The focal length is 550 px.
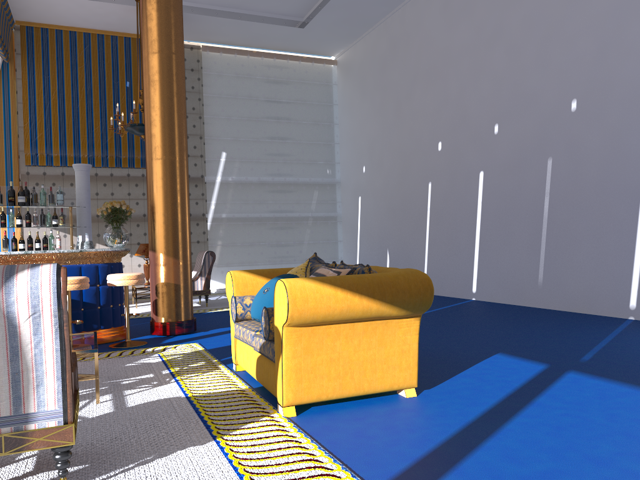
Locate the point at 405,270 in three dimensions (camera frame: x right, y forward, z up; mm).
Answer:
(478, 3613, -159)

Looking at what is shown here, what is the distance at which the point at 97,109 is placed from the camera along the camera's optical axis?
12.0 metres

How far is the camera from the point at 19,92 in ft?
37.9

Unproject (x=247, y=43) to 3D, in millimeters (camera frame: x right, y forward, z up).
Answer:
(-2007, 13112, 4788)

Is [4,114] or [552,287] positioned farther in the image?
[4,114]

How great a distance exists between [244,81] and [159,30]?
6866 mm

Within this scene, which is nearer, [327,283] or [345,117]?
[327,283]

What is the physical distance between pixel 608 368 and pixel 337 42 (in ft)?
35.7

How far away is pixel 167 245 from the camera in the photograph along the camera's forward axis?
6579 mm

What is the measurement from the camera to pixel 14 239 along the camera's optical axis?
6.76 metres

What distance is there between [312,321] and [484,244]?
645cm

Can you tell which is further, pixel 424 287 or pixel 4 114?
pixel 4 114

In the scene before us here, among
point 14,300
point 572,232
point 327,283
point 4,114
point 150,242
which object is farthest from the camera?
point 4,114

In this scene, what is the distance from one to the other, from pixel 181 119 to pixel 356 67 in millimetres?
7464

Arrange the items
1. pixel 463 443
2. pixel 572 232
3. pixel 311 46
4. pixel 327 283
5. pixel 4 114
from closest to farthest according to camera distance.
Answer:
pixel 463 443 < pixel 327 283 < pixel 572 232 < pixel 4 114 < pixel 311 46

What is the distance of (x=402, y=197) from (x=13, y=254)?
7.59 meters

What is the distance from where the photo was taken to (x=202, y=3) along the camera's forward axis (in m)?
11.4

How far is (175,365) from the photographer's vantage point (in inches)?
192

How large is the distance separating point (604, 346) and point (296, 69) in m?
10.8

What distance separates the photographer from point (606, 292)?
7.00 metres

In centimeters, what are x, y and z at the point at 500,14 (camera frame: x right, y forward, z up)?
(262, 862, 360)

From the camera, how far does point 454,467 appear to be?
2503mm

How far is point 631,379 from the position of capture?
12.9ft
